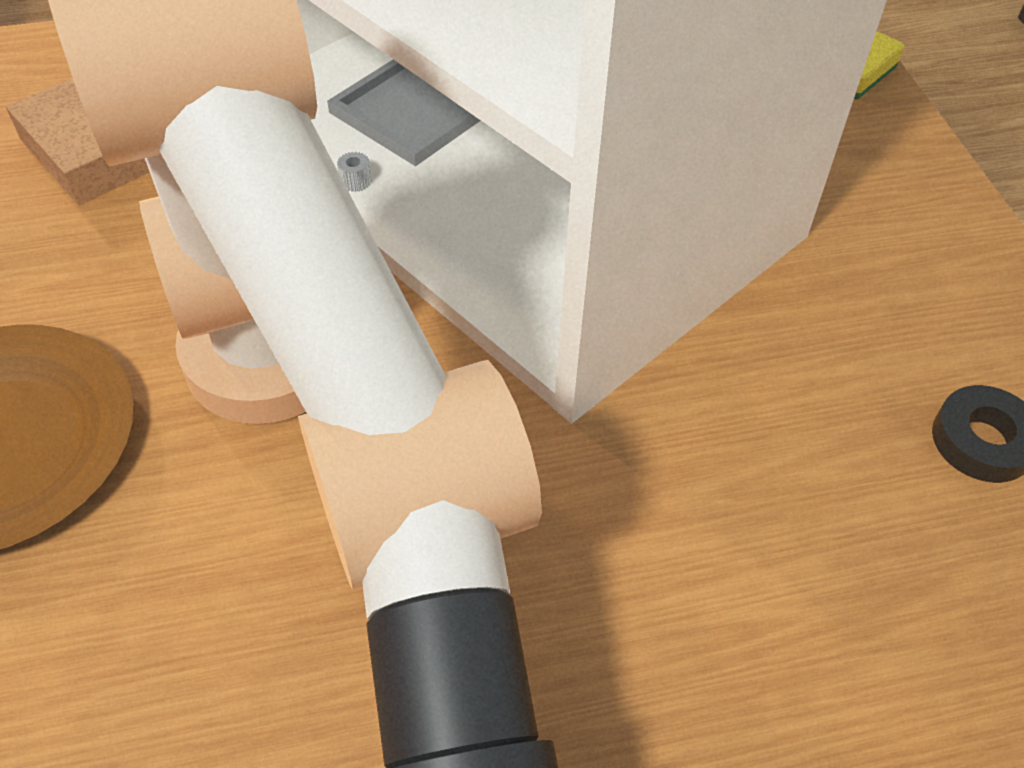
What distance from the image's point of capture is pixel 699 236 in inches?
27.12

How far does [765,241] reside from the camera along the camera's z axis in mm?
783

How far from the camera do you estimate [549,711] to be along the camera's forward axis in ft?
1.97

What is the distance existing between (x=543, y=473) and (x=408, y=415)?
0.23 meters

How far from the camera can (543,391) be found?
2.403ft

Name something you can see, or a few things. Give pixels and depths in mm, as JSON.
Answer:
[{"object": "gear", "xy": [355, 171], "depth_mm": 828}]

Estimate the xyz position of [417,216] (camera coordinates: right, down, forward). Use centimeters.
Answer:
(-7.6, -13.5, 82.8)

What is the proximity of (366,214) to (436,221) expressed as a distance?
57 mm

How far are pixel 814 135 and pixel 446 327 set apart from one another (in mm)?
300

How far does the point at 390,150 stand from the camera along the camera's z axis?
87.5 centimetres

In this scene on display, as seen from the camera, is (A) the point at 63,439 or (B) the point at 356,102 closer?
(A) the point at 63,439

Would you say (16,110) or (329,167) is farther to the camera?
(16,110)

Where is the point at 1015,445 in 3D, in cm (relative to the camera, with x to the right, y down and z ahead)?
(34.2, 4.2, 69.8)

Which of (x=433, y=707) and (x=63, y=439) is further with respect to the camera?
(x=63, y=439)

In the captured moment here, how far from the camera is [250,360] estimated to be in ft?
2.31

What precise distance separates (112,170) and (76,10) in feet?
1.50

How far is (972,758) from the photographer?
58.8 centimetres

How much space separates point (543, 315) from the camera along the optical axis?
765 millimetres
